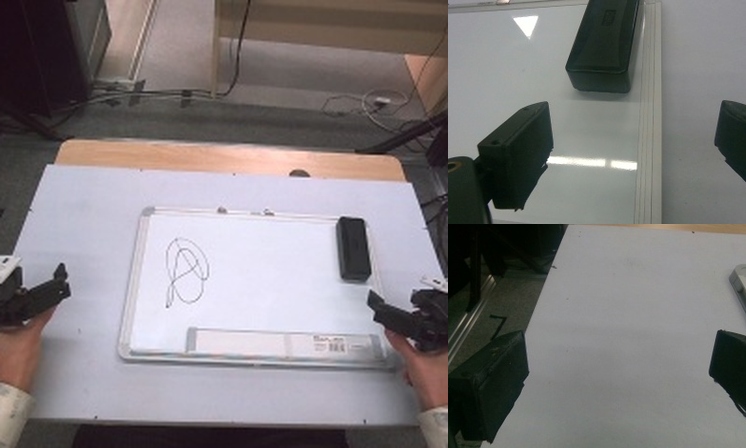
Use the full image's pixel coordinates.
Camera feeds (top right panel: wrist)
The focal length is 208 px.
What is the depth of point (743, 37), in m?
0.205
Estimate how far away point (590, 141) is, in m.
0.164
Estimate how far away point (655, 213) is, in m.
0.131
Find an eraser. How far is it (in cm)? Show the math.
Location: (605, 43)
Opposite edges: (573, 41), (631, 47)
Span in the image = √((631 − 573)² + (47 − 41)²) = 58 px
Physical span ≈ 5.0 cm
Depth = focal length × physical span / span in the image = 208 × 5.0 / 58 = 17.9 cm
